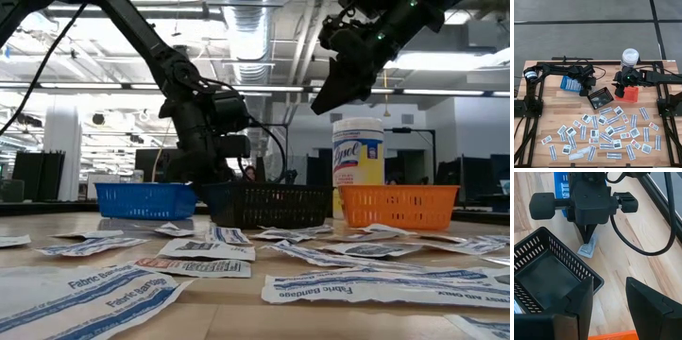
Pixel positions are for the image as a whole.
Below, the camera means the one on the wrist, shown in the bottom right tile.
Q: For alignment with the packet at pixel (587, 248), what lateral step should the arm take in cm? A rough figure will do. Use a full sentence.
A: The arm's lateral step to align the jaws with the packet at pixel (587, 248) is 3 centimetres to the left.
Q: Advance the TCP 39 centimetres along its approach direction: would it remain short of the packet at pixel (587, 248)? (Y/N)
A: N
